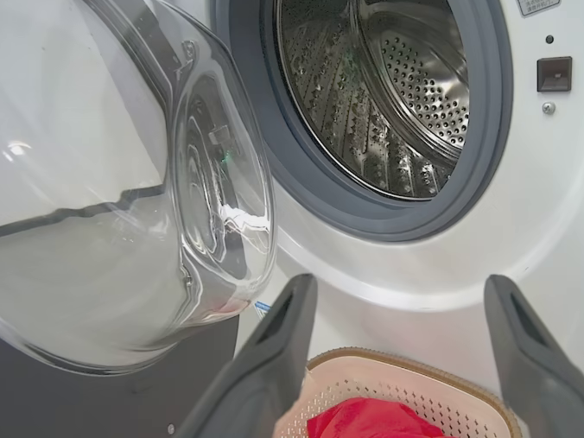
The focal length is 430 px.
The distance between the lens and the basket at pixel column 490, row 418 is 40.2 cm.
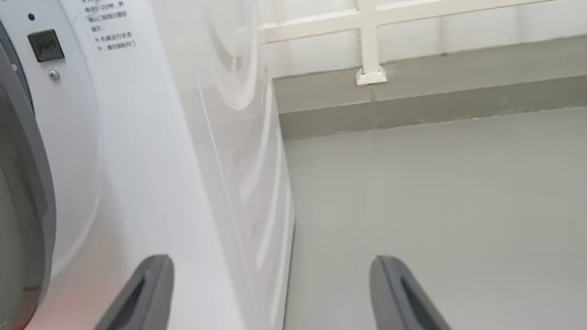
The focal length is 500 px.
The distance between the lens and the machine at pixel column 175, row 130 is 37.4 cm.
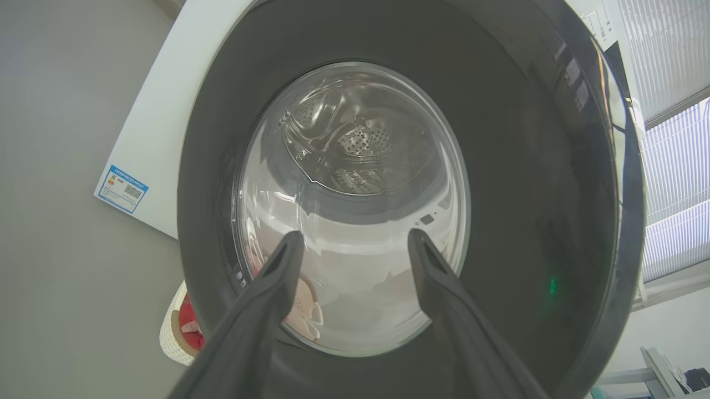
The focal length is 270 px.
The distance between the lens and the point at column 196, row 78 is 35.7 cm.
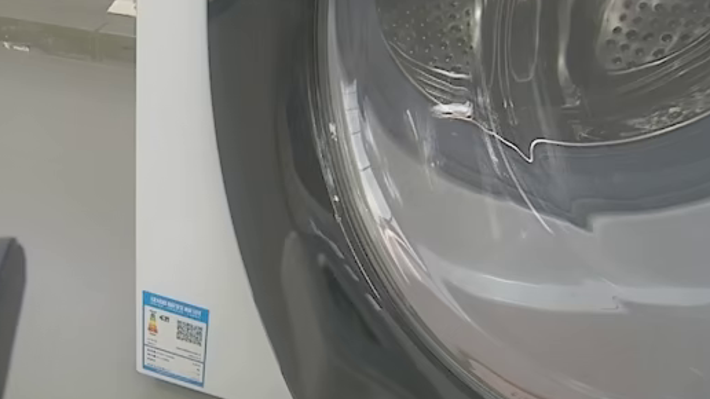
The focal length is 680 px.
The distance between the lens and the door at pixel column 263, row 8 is 42.2 cm.
